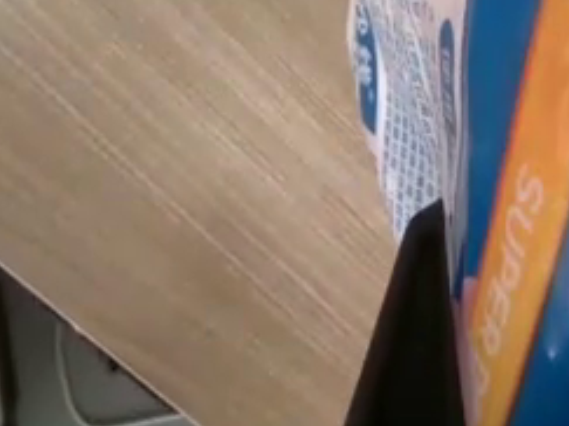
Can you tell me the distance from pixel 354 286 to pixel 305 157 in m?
0.06

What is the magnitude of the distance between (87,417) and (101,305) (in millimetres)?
656

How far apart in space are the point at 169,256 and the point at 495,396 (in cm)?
27.8

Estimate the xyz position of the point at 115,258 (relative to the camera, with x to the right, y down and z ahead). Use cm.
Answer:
(-6.7, 2.0, 33.4)

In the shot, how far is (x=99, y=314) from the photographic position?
330 mm

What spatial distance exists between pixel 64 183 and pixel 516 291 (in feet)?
0.96

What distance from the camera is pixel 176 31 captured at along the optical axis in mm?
353

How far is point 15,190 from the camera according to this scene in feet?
1.08

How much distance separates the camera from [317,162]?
357 mm

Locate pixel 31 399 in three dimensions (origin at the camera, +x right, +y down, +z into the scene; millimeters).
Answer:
(-289, 221, 949)

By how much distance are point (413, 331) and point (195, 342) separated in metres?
0.25

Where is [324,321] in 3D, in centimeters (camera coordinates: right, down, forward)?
(1.9, 4.9, 34.6)

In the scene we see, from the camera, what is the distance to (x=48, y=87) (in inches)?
13.34

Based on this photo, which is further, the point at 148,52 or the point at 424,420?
the point at 148,52

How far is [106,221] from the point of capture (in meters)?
0.34

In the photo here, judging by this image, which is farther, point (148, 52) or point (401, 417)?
point (148, 52)

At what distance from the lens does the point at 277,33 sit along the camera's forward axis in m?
0.36

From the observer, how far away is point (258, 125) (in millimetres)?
354

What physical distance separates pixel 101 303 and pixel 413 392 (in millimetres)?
261

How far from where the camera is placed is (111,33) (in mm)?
347
